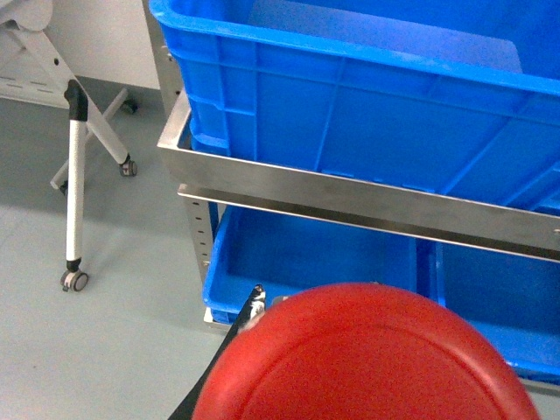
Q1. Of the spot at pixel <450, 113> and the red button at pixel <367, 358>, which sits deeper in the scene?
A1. It would be the spot at pixel <450, 113>.

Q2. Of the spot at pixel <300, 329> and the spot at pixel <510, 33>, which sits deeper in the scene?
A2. It would be the spot at pixel <510, 33>.

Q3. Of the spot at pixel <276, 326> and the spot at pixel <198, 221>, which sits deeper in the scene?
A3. It would be the spot at pixel <198, 221>.

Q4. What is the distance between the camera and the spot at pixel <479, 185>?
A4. About 0.354 metres.

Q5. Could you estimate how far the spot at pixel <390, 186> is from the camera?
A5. The depth is 0.361 metres.

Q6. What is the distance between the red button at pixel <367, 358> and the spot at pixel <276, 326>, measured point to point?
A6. They're about 0.022 metres apart.

